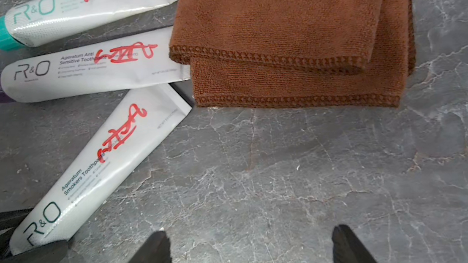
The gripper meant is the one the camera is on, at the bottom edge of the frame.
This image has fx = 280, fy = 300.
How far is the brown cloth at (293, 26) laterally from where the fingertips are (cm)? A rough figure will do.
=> Probably 3 centimetres to the right.
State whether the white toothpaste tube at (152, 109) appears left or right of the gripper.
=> Left, I think.
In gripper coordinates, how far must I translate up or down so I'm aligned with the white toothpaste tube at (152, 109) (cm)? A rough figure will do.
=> Shift 2 centimetres down.
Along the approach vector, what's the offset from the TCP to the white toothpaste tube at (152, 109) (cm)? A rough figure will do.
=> Approx. 13 centimetres.
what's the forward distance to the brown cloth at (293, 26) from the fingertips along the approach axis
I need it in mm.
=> 120 millimetres along the approach axis.
